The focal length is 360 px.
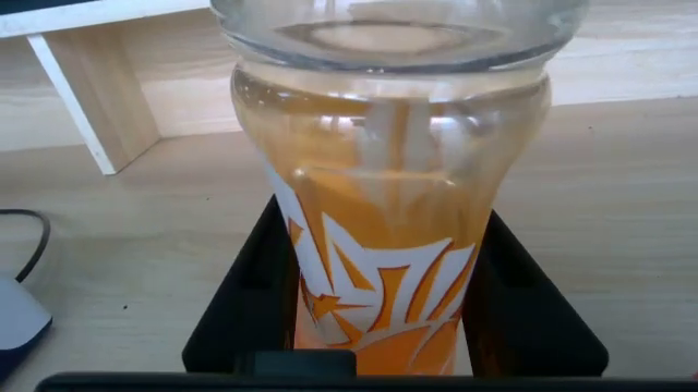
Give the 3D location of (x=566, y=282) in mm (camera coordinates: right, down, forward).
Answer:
(132, 52, 217)

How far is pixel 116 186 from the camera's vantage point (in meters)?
0.407

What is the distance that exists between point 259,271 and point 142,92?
1.641 feet

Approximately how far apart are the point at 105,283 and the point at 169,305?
7.0cm

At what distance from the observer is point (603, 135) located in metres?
0.358

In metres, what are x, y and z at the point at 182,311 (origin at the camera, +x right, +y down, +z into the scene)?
(-0.109, 0.075, 0.234)

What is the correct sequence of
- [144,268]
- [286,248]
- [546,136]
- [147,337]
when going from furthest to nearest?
[546,136] > [144,268] > [147,337] > [286,248]

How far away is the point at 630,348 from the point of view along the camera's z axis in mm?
179

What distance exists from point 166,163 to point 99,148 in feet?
0.245

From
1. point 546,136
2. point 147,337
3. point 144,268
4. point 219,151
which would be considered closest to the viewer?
point 147,337

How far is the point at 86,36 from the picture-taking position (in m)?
0.406

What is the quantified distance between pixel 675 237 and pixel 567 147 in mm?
134

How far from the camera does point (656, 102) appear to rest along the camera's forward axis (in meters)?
0.401

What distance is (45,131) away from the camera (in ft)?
1.761

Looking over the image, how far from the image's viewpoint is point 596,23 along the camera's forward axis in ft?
1.236

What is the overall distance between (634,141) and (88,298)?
1.599 feet

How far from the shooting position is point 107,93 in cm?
43.3

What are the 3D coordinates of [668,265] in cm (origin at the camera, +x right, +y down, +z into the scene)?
(19.5, 4.1, 21.8)

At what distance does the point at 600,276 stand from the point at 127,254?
0.347 metres

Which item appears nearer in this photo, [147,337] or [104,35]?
[147,337]

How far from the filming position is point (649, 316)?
0.631ft
